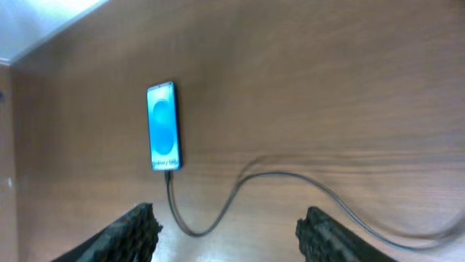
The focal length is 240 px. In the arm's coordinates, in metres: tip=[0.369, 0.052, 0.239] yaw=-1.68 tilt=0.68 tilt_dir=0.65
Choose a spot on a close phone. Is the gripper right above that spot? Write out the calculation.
Close phone: pixel (162, 102)
Spot straight below the gripper: (323, 165)
Gap right in the picture ≈ -0.284 m
Gap up in the picture ≈ 0.102 m
Picture right, in the arm's axes = (cos(yaw), sin(yaw)) = (cos(-1.68), sin(-1.68)) = (-0.109, -0.994)
Picture up, in the arm's axes = (-sin(yaw), cos(yaw)) = (0.994, -0.109)
Move = gap right × picture right + gap up × picture up = -0.284 × (-0.109, -0.994) + 0.102 × (0.994, -0.109) = (0.132, 0.271) m
Goal = tip + move = (0.369, 0.052) + (0.132, 0.271) = (0.501, 0.323) m
Length of the move = √(0.132² + 0.271²) = 0.301 m
Lined up (within 0.02 m)? 0.301 ≥ 0.02, so no
